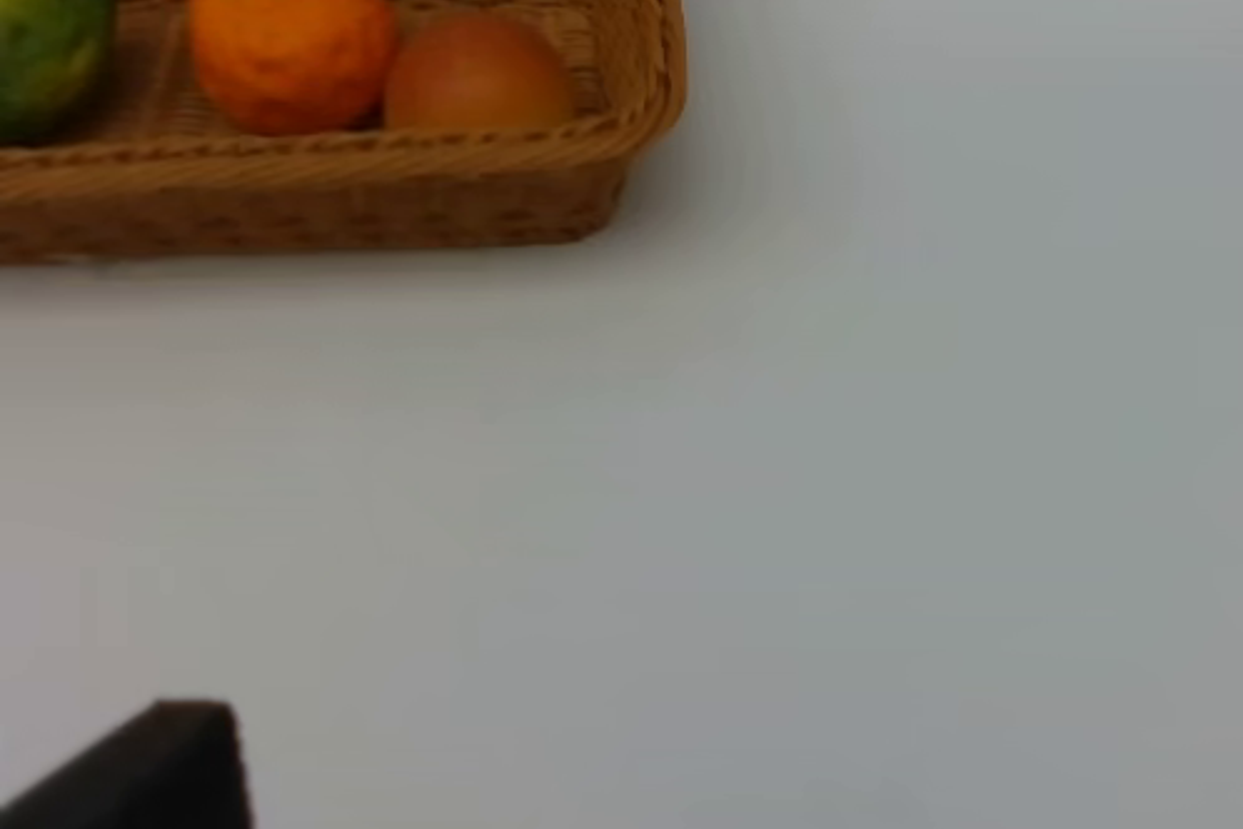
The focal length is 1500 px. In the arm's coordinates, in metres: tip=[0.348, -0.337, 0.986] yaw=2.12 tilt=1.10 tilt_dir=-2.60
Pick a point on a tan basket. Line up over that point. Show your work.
Tan basket: pixel (353, 181)
Going straight down, the gripper lands: below the picture
Error right in the picture ~ -0.139 m
Error up in the picture ~ 0.301 m
Picture right, in the arm's axes = (cos(yaw), sin(yaw)) = (cos(2.12), sin(2.12)) = (-0.522, 0.853)
Picture up, in the arm's axes = (-sin(yaw), cos(yaw)) = (-0.853, -0.522)
Move = error right * picture right + error up * picture up = -0.139 * (-0.522, 0.853) + 0.301 * (-0.853, -0.522) = (-0.184, -0.276) m
Target = tip + move = (0.348, -0.337) + (-0.184, -0.276) = (0.164, -0.613) m
Distance to move = sqrt((-0.184)**2 + (-0.276)**2) = 0.332 m
Lined up before the move (within 0.02 m)? 0.332 >= 0.02, so no
